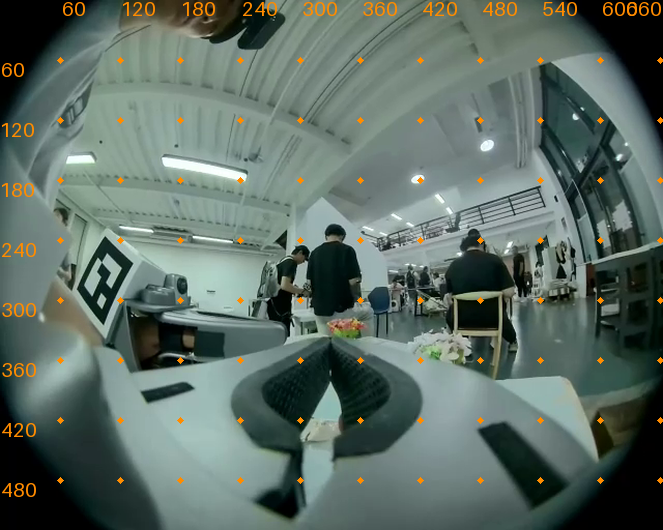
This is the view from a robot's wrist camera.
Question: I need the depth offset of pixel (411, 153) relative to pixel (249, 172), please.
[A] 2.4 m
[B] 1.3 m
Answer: A

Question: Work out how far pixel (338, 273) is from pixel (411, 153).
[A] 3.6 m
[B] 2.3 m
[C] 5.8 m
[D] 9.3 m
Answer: C

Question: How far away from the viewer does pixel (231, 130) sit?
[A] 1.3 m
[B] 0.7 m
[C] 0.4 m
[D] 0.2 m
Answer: A

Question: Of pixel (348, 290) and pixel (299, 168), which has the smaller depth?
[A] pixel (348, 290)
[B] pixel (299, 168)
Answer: A

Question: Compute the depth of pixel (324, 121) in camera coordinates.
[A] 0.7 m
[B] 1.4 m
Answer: B

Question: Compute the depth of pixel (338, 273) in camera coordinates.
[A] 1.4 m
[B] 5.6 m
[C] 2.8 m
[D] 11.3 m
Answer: A

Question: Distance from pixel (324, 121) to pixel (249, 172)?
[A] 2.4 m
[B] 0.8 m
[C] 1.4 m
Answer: C

